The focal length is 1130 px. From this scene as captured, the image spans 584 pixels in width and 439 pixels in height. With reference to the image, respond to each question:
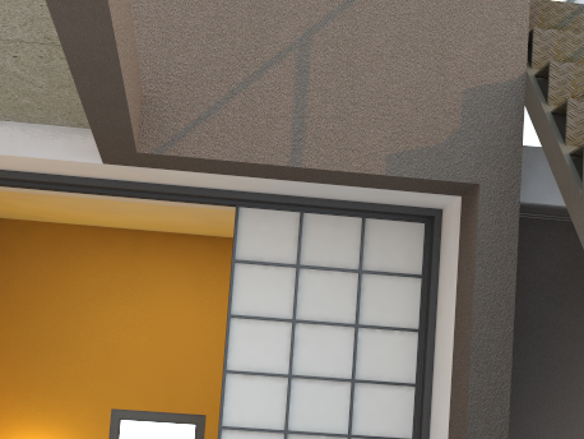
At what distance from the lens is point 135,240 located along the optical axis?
7985 mm

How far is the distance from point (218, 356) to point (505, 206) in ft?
12.1

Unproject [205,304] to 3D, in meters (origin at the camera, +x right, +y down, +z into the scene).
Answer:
(-0.61, 0.60, 7.96)

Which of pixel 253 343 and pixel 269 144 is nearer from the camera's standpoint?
pixel 269 144

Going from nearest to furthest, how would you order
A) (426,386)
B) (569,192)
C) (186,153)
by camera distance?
(569,192), (186,153), (426,386)

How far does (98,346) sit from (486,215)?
13.0 feet

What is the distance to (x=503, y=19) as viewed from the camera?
480 cm

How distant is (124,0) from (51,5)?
462mm

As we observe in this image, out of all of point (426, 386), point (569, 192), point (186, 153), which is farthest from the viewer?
point (426, 386)

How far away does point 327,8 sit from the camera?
15.5ft

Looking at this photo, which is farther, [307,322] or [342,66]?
[307,322]

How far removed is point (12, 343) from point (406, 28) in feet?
13.9

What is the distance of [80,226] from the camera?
796 cm

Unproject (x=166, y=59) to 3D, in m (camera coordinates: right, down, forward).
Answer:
(-0.51, -0.65, 4.63)

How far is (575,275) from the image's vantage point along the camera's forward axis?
201 inches

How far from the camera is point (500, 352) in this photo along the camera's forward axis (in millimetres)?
4588

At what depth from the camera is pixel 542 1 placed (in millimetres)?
5098

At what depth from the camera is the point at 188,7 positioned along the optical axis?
467cm

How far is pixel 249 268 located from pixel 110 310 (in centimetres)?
282

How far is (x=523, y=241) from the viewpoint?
16.7 ft

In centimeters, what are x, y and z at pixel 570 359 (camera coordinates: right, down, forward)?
(126, 63, 504)

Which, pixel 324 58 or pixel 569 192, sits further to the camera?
pixel 324 58

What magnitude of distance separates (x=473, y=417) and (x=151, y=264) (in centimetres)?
388
